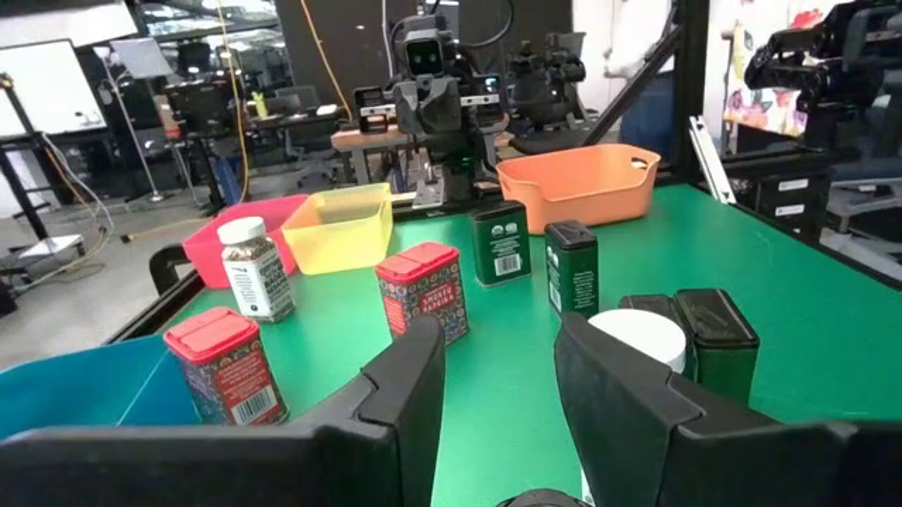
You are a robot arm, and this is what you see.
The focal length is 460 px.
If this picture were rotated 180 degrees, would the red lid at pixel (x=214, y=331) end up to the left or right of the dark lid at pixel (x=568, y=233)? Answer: Right
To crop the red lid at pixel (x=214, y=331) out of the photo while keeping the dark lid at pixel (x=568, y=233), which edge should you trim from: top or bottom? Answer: Bottom
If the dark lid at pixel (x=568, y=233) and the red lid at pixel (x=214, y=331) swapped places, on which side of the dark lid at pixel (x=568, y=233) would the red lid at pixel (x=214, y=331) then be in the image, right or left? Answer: Right
